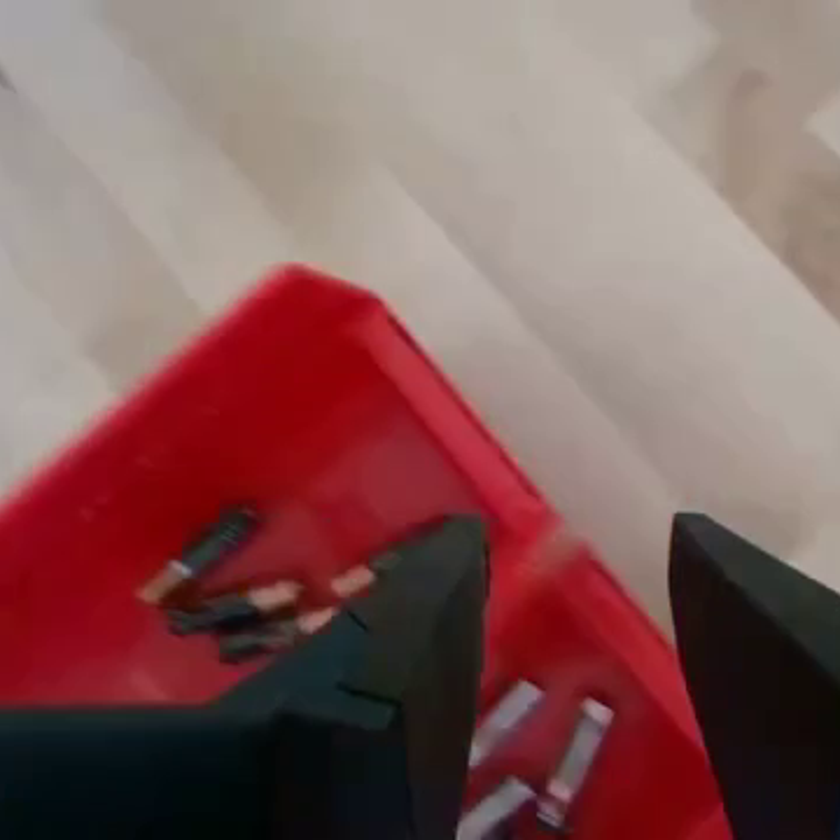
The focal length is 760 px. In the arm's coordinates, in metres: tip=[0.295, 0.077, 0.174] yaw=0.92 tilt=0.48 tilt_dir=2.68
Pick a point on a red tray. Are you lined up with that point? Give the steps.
Red tray: at (302, 418)
Going straight down, the gripper lands at: (589, 521)
Gap right in the picture ≈ -0.103 m
Gap up in the picture ≈ 0.038 m
Picture right, in the arm's axes = (cos(yaw), sin(yaw)) = (cos(0.92), sin(0.92)) = (0.606, 0.796)
Picture up, in the arm's axes = (-sin(yaw), cos(yaw)) = (-0.796, 0.606)
Move = gap right × picture right + gap up × picture up = -0.103 × (0.606, 0.796) + 0.038 × (-0.796, 0.606) = (-0.093, -0.059) m
Target = tip + move = (0.295, 0.077) + (-0.093, -0.059) = (0.202, 0.018) m
Distance to move = √((-0.093)² + (-0.059)²) = 0.110 m
Lined up (within 0.02 m)? 0.110 ≥ 0.02, so no
